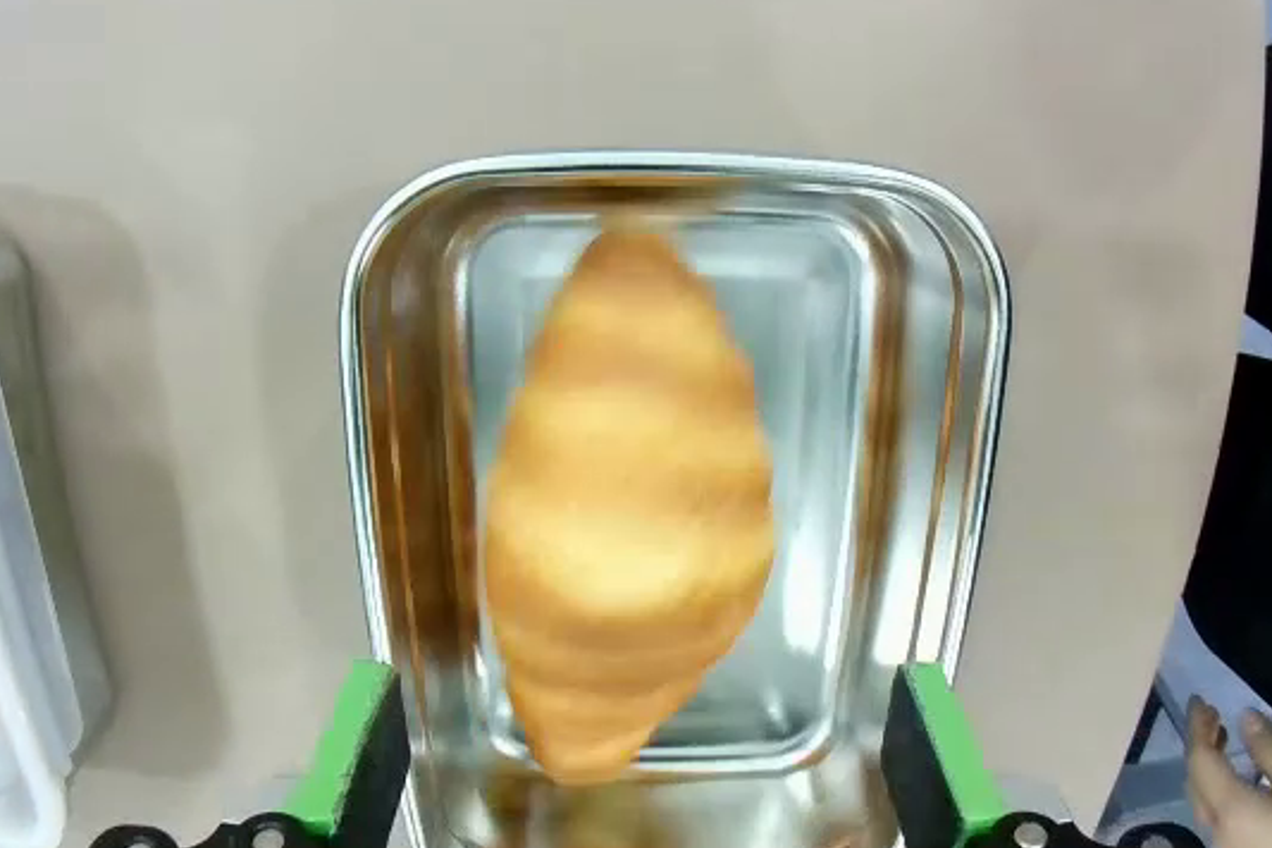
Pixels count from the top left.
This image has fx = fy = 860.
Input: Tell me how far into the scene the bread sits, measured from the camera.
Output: 170 mm
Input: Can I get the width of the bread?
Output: 62 mm
